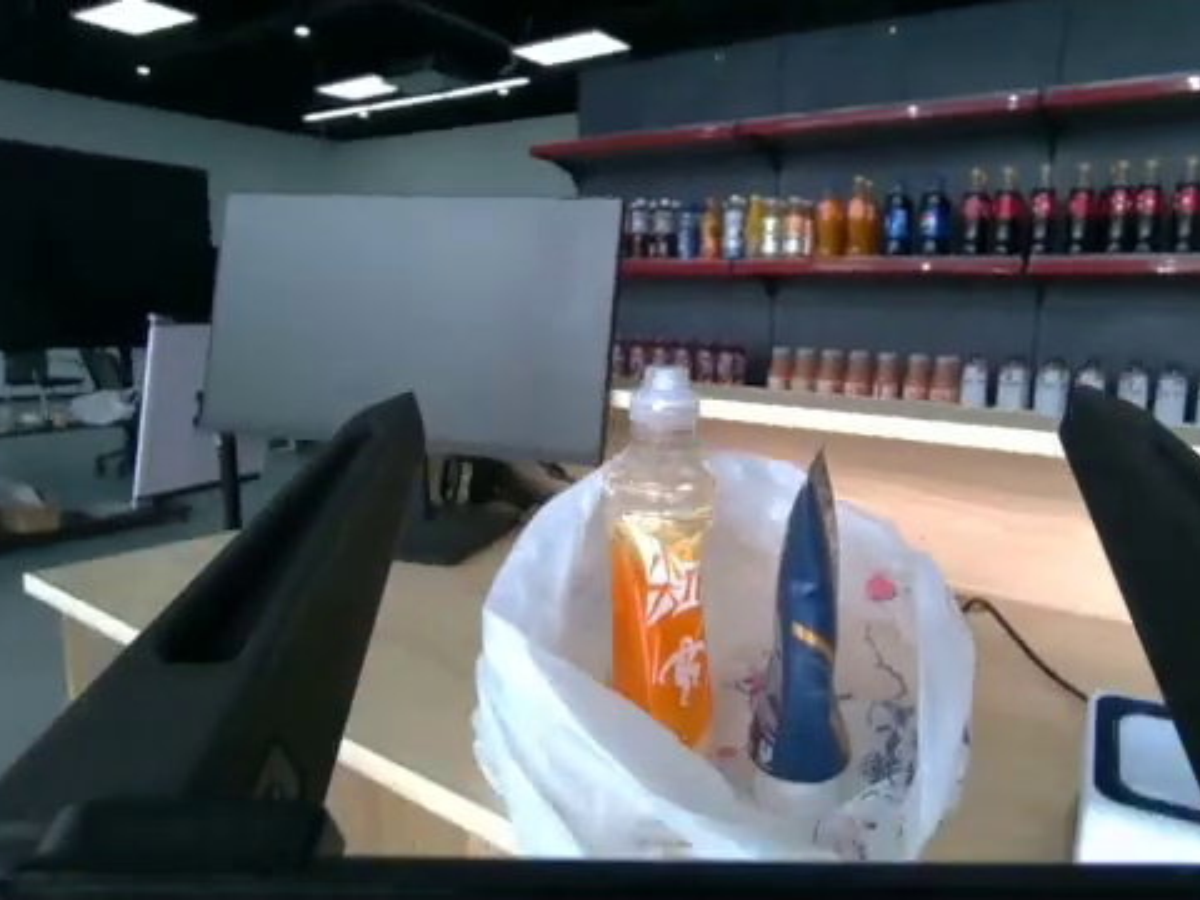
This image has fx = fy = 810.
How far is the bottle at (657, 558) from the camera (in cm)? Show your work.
Real span: about 5.0 cm
Edge pixels: (611, 558), (701, 558)
Span in pixels = 701 - 611 = 90 px
Distance = focal length * real span / span in pixels = 810 * 5.0 / 90 = 45.0 cm
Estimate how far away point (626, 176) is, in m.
2.555
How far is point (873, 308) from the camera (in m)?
2.234
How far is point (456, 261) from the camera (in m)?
0.844
